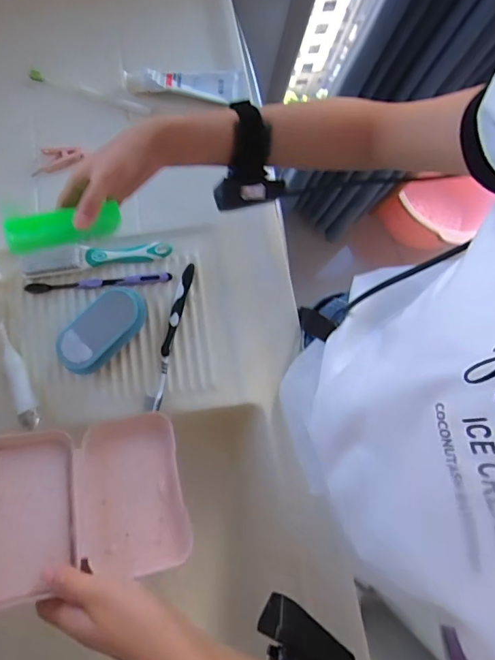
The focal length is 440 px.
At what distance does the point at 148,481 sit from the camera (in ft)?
1.36

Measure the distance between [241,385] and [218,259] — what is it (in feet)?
0.51

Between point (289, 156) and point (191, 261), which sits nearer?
point (289, 156)

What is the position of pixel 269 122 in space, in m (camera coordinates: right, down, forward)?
(0.021, -0.203, 0.403)

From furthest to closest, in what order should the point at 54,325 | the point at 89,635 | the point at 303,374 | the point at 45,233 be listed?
the point at 54,325
the point at 303,374
the point at 45,233
the point at 89,635

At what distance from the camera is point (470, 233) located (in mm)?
1394

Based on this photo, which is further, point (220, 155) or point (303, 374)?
point (303, 374)

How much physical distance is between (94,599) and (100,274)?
1.076 feet

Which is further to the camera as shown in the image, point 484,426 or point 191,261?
point 191,261

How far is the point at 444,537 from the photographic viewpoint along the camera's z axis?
0.27 meters

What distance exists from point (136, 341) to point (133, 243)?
122 millimetres

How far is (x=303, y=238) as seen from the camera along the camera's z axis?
142.0cm

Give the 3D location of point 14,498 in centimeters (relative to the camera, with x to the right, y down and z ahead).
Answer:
(-19.8, 14.0, 37.1)

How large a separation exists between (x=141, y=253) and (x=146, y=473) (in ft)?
0.83

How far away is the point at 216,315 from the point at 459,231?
1117 millimetres

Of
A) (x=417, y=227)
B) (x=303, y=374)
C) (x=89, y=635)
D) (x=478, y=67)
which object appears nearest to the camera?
(x=89, y=635)

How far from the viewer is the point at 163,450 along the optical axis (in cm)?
42.5

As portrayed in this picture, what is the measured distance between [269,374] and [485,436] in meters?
0.31

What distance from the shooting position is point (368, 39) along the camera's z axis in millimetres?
765

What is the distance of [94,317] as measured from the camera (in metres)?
0.47

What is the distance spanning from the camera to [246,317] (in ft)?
1.79

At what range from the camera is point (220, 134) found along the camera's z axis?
0.39 meters

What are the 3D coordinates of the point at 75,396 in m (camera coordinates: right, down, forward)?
(-0.202, 0.074, 0.502)
